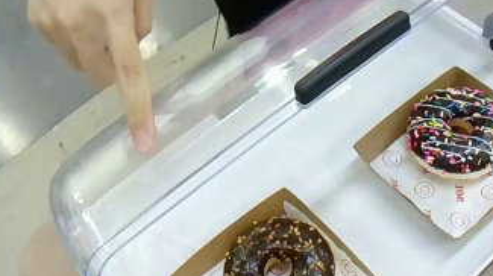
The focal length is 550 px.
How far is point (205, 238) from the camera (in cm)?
49.0
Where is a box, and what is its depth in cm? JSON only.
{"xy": [208, 257], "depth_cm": 46.2}
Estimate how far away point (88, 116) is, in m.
1.761
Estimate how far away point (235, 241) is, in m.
0.455
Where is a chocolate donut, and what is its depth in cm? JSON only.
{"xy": [279, 238], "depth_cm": 44.3}
